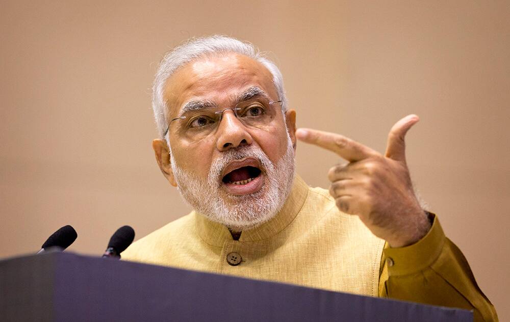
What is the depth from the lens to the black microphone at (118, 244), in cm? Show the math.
Edge pixels: (130, 226), (105, 257)
Real span parallel to the image plane ≈ 4.1 cm
Span in pixels = sqrt((130 - 105)^2 + (257 - 226)^2) = 40 px
Focal length ≈ 1580 px
Distance from the camera = focal length * real span / span in pixels = 1580 * 4.1 / 40 = 161.9 cm
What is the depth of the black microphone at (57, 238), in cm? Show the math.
Edge pixels: (38, 253), (70, 225)
Real span parallel to the image plane ≈ 4.4 cm
Span in pixels = sqrt((70 - 38)^2 + (253 - 225)^2) = 43 px
Distance from the camera = focal length * real span / span in pixels = 1580 * 4.4 / 43 = 161.7 cm
